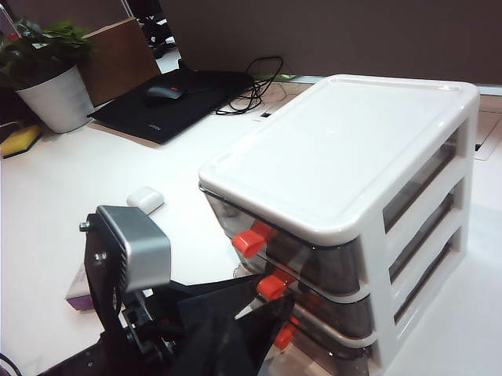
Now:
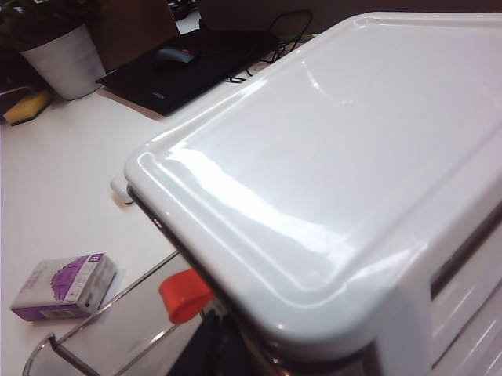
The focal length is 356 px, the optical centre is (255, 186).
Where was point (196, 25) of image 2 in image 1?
[175, 64]
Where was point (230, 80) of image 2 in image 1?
[215, 113]
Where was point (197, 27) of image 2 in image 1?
[176, 66]
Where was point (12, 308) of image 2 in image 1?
[67, 298]
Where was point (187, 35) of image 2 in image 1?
[170, 74]
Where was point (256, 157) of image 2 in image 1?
[280, 163]
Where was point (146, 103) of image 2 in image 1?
[142, 134]
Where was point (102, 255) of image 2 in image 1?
hidden
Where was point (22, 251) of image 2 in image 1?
[51, 262]
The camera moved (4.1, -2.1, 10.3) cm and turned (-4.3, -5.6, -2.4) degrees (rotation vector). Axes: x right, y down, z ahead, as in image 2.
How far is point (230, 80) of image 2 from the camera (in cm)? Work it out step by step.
In image 1: (215, 113)
Lens distortion: small
Without the rotation = (215, 113) rotated by (4.3, 5.6, 2.4) degrees = (253, 84)
Disparity in x = 253 - 230 = 23 px
Pixels from centre = 253 - 255 = -2 px
Depth = (focal length · move right - pixels from centre · move ahead) / disparity = (356 · 4.1 - (-2) · 10.3) / 23 = (1459.6 - (-20.6)) / 23 = 1480.2 / 23 = 64.4 cm
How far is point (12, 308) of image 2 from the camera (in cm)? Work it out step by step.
In image 1: (67, 298)
Lens distortion: small
Without the rotation = (67, 298) rotated by (4.3, 5.6, 2.4) degrees = (109, 258)
Disparity in x = 109 - 12 = 97 px
Pixels from centre = 109 - 255 = -146 px
Depth = (focal length · move right - pixels from centre · move ahead) / disparity = (356 · 4.1 - (-146) · 10.3) / 97 = (1459.6 - (-1503.8)) / 97 = 2963.4 / 97 = 30.6 cm
